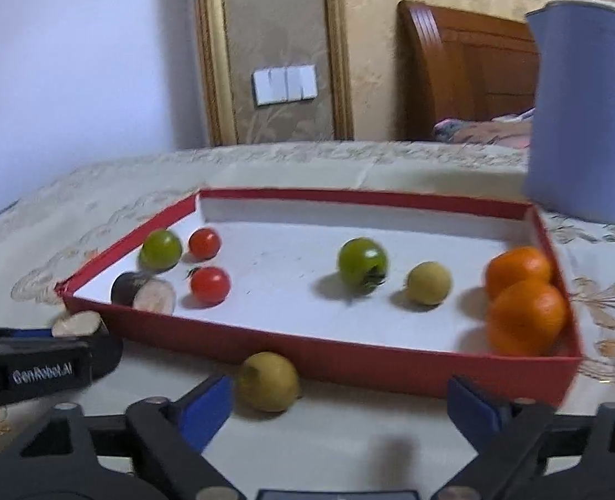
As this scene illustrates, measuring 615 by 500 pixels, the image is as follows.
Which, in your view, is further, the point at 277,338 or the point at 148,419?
the point at 277,338

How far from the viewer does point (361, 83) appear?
117.6 cm

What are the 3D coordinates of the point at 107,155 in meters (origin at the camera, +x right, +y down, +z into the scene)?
(-0.529, -0.255, 0.980)

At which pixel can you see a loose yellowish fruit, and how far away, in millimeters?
[266, 382], 179 millimeters

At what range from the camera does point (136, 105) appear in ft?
3.202

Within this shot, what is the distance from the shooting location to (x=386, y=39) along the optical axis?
1161 mm

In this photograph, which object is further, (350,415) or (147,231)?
(147,231)

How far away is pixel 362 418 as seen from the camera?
17.8 centimetres

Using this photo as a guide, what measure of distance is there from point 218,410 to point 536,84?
171.1 cm

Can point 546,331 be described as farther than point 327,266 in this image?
No

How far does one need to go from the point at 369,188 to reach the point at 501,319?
297mm

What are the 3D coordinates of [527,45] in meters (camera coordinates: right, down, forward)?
(0.850, -0.837, 1.320)

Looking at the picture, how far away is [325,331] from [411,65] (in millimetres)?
1219

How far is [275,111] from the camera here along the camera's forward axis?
1.062 m

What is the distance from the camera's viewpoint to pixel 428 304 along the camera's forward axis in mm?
244

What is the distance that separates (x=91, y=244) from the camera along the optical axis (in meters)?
0.413

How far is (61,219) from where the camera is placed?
511 millimetres

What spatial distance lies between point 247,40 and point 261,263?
0.848 meters

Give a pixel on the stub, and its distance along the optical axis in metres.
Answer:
(78, 324), 0.217 metres
